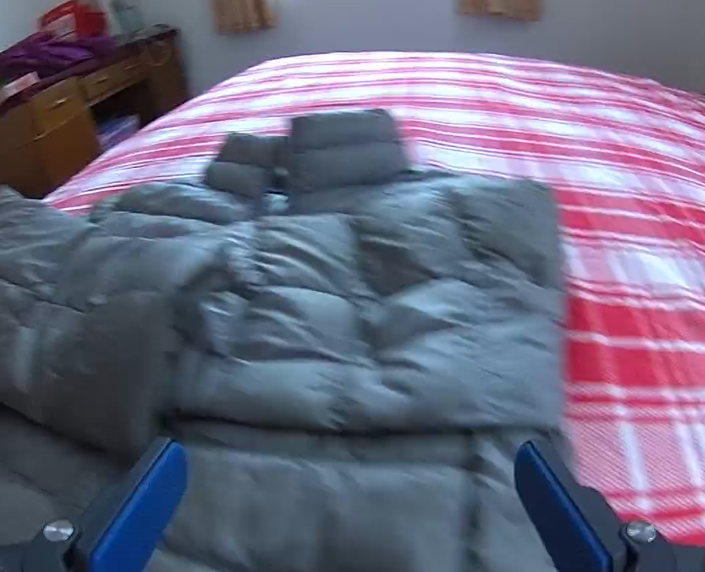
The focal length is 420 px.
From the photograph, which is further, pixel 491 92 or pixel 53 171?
pixel 53 171

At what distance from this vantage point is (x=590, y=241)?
304 mm

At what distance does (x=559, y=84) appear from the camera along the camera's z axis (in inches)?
30.16

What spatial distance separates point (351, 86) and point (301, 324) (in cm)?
67.4

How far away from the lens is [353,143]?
34.3 centimetres

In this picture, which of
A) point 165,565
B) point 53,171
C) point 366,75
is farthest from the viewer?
point 53,171

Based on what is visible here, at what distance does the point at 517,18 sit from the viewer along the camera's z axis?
1502 millimetres

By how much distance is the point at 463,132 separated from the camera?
506mm

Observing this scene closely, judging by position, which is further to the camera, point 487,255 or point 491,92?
point 491,92

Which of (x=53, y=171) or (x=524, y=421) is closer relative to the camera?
(x=524, y=421)

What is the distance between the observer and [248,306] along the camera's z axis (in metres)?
0.236

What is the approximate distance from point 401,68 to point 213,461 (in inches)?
36.95

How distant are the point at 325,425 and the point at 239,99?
2.568ft

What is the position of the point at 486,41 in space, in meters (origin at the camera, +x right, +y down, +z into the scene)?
(0.626, -1.168, 1.683)

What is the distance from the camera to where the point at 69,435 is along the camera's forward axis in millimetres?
177

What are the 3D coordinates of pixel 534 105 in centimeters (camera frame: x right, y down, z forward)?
(30.0, -30.6, 61.1)

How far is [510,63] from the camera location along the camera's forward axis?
968mm

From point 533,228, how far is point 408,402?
5.67 inches

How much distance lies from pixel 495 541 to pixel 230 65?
7.898ft

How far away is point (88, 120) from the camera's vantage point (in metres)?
1.427

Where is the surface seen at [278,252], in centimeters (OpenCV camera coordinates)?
(-4.6, -2.1, 25.8)

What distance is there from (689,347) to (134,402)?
329 mm

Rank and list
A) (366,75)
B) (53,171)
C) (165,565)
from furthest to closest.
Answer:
(53,171), (366,75), (165,565)
